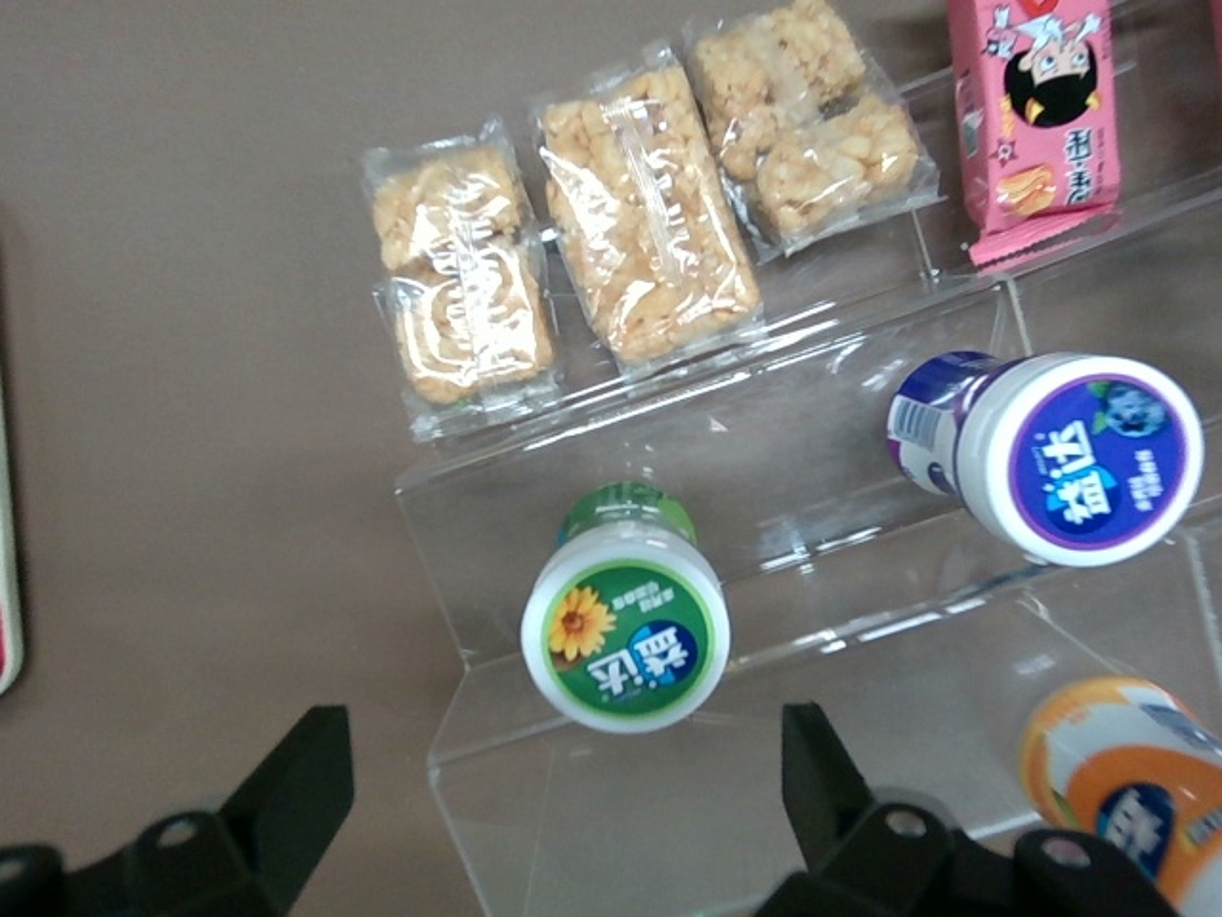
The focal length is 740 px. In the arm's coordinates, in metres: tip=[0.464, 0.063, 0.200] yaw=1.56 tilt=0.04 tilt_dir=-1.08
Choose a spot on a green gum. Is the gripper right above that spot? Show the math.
Green gum: at (625, 616)
Spot straight below the gripper: (587, 641)
Gap right in the image ≈ 0.010 m
Gap up in the image ≈ 0.007 m
Image right, in the arm's axes = (cos(yaw), sin(yaw)) = (cos(1.56), sin(1.56)) = (0.011, 1.000)
Image up, in the arm's axes = (-sin(yaw), cos(yaw)) = (-1.000, 0.011)
Move = gap right × image right + gap up × image up = 0.010 × (0.011, 1.000) + 0.007 × (-1.000, 0.011) = (-0.007, 0.010) m
Goal = tip + move = (0.464, 0.063) + (-0.007, 0.010) = (0.457, 0.073) m
Length of the move = √((-0.007)² + 0.010²) = 0.012 m
Lined up (within 0.02 m)? 0.012 < 0.02, so yes
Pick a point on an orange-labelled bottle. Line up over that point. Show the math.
Orange-labelled bottle: at (1125, 791)
Spot straight below the gripper: (587, 641)
Gap right in the image ≈ 0.131 m
Gap up in the image ≈ -0.034 m
Image right, in the arm's axes = (cos(yaw), sin(yaw)) = (cos(1.56), sin(1.56)) = (0.011, 1.000)
Image up, in the arm's axes = (-sin(yaw), cos(yaw)) = (-1.000, 0.011)
Move = gap right × image right + gap up × image up = 0.131 × (0.011, 1.000) + (-0.034) × (-1.000, 0.011) = (0.035, 0.131) m
Goal = tip + move = (0.464, 0.063) + (0.035, 0.131) = (0.499, 0.194) m
Length of the move = √(0.035² + 0.131²) = 0.136 m
Lined up to begin with (within 0.02 m)? 0.136 ≥ 0.02, so no
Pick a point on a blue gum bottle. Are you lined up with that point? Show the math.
Blue gum bottle: at (1049, 453)
Spot straight below the gripper: (587, 641)
Gap right in the image ≈ 0.117 m
Gap up in the image ≈ 0.047 m
Image right, in the arm's axes = (cos(yaw), sin(yaw)) = (cos(1.56), sin(1.56)) = (0.011, 1.000)
Image up, in the arm's axes = (-sin(yaw), cos(yaw)) = (-1.000, 0.011)
Move = gap right × image right + gap up × image up = 0.117 × (0.011, 1.000) + 0.047 × (-1.000, 0.011) = (-0.046, 0.118) m
Goal = tip + move = (0.464, 0.063) + (-0.046, 0.118) = (0.418, 0.181) m
Length of the move = √((-0.046)² + 0.118²) = 0.127 m
Lined up (within 0.02 m)? 0.127 ≥ 0.02, so no
